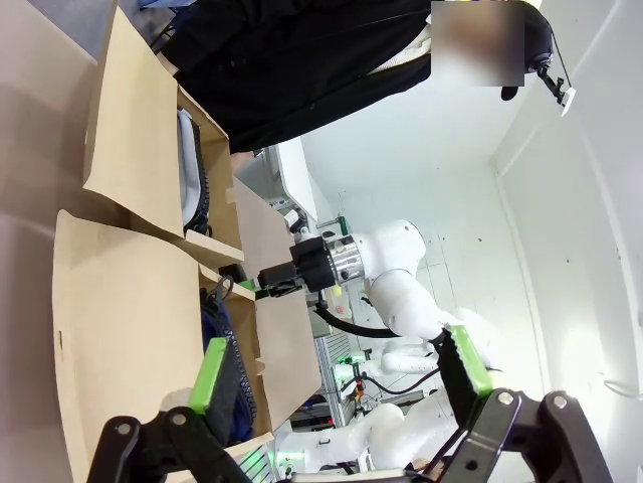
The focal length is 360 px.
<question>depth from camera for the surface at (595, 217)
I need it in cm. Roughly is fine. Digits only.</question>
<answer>180</answer>
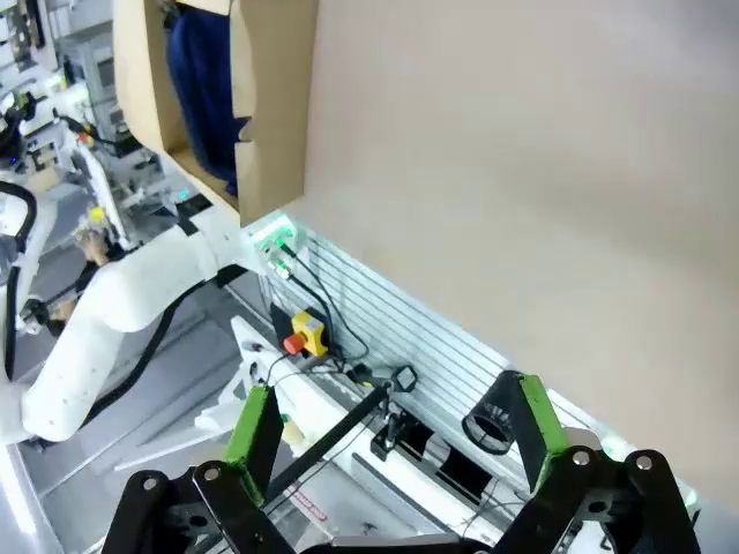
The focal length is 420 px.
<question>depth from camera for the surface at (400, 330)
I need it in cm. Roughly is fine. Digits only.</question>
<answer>75</answer>
